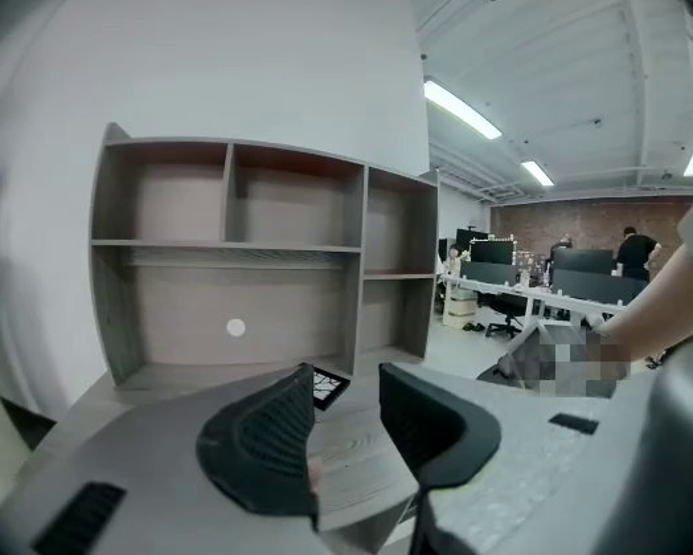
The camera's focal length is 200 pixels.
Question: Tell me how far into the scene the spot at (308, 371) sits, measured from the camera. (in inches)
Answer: Around 3.7 inches

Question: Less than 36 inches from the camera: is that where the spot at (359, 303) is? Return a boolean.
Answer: True

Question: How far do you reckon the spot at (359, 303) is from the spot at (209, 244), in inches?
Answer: Around 14.1 inches

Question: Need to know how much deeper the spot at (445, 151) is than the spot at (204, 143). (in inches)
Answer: Around 97.5 inches

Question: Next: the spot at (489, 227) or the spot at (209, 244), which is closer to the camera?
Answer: The spot at (209, 244)

